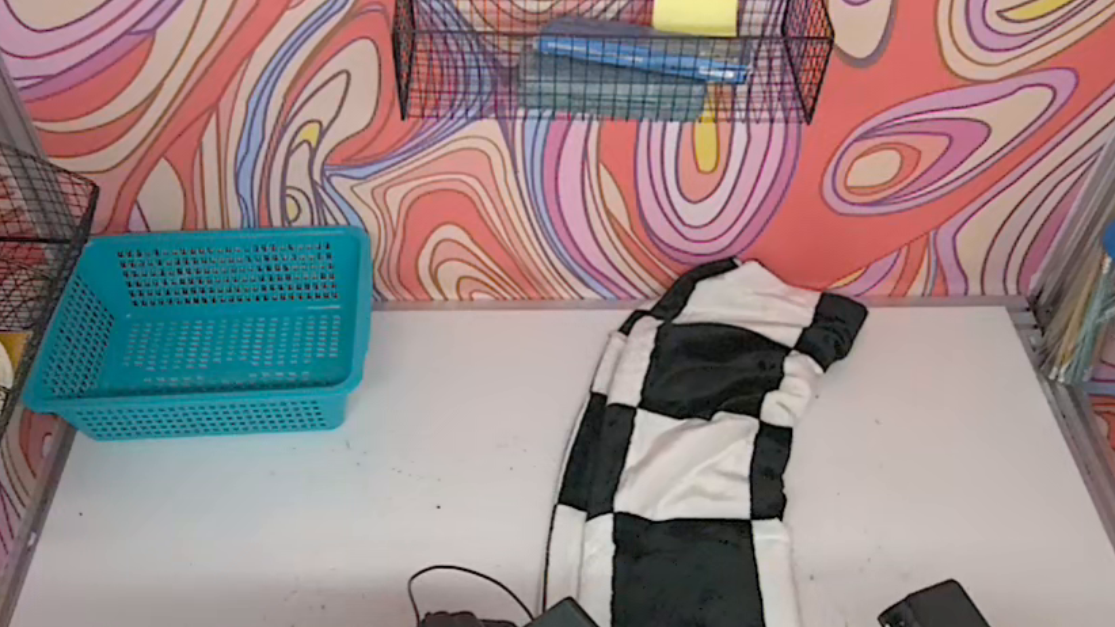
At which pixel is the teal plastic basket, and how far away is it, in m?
(281, 341), 1.194 m
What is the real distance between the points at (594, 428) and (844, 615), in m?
0.320
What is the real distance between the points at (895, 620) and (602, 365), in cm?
51.4
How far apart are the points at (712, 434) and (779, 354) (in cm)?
13.7
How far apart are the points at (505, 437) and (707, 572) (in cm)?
26.9
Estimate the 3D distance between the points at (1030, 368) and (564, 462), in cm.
57.7
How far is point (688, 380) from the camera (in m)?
1.109
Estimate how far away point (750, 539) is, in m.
1.001
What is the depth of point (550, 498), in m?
1.051
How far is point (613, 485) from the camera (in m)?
1.039
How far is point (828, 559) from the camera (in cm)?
100.7
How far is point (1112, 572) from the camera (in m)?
1.001
